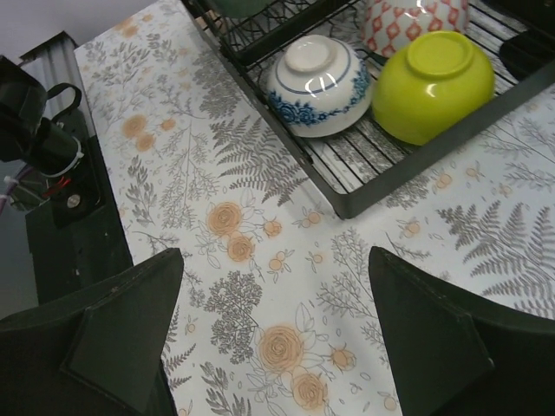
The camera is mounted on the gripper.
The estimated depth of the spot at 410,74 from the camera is 29cm.
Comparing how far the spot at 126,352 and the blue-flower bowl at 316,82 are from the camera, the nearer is the spot at 126,352.
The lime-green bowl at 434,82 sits 28cm from the camera.
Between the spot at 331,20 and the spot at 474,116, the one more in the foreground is the spot at 474,116.
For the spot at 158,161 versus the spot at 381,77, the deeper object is the spot at 158,161.
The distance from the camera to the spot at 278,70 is 34cm.
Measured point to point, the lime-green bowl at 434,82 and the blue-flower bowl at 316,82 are 10cm apart.
